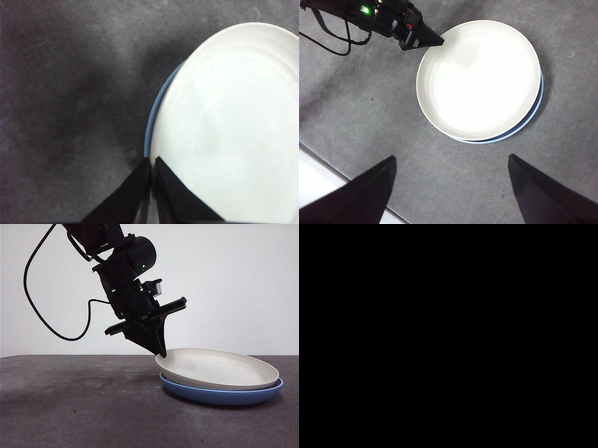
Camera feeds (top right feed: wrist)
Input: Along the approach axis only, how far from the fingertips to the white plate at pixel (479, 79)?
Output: approx. 27.2 cm
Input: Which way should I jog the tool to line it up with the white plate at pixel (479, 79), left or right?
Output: right
